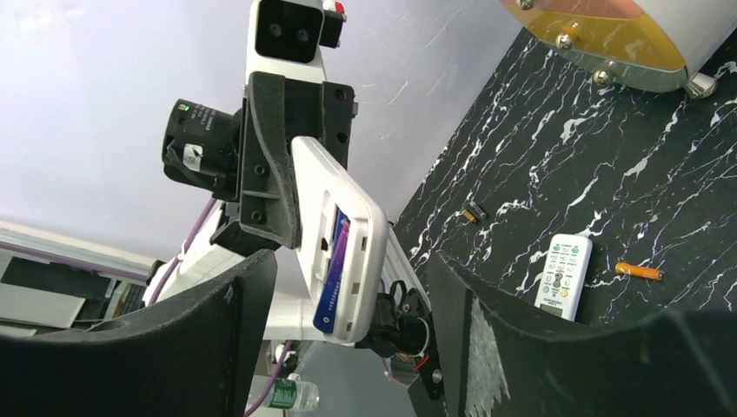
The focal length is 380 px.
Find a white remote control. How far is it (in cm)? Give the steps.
Position in the image: (569, 252)
Opposite edges: (544, 269), (583, 280)
Size in the image = √((583 − 544)² + (280 − 269)²) = 41 px
Real size ≈ 4.6 cm
Depth = focal length × real size / size in the image = 380 × 4.6 / 41 = 42.6 cm
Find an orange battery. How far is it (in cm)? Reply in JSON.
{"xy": [622, 268], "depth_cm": 40.6}
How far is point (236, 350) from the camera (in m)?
0.106
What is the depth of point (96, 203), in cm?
71.1
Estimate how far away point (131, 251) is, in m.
0.776
